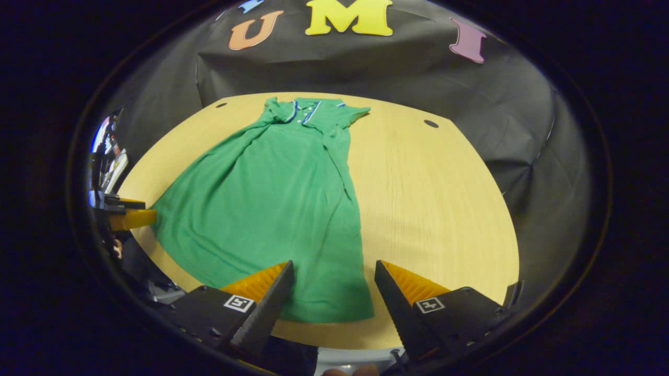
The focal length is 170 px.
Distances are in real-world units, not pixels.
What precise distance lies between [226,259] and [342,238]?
0.150 m

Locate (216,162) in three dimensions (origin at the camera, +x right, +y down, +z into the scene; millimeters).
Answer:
(-229, -66, 257)

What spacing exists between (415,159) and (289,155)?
0.814ft

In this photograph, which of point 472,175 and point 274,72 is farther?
point 274,72

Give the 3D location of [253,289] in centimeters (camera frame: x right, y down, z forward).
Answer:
(-5.7, 7.7, 8.7)

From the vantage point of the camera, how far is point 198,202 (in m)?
0.196

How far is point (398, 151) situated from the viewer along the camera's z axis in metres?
0.321

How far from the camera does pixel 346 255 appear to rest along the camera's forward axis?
181 mm

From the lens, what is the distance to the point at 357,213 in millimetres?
220

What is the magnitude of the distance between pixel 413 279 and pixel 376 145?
0.962 feet

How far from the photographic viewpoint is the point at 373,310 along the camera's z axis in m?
0.135

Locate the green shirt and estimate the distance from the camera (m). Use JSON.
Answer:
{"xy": [272, 209], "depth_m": 0.212}

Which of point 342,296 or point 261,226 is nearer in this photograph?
point 342,296

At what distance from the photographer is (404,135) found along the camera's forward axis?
0.372m

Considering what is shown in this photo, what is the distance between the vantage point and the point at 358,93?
0.568 m

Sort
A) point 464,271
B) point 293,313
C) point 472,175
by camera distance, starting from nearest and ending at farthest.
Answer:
point 293,313 → point 464,271 → point 472,175

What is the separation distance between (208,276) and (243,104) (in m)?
0.643

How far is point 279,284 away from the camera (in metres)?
0.105
